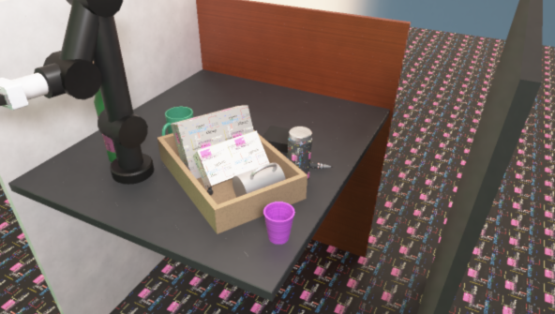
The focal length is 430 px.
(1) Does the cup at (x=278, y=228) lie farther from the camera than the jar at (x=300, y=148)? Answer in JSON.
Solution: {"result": false}
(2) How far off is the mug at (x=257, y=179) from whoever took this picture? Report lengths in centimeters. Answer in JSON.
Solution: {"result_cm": 106.1}
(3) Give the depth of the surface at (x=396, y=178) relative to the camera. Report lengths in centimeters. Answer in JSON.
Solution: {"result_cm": 251.4}
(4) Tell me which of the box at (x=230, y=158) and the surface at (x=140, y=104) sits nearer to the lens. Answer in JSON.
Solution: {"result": "box at (x=230, y=158)"}
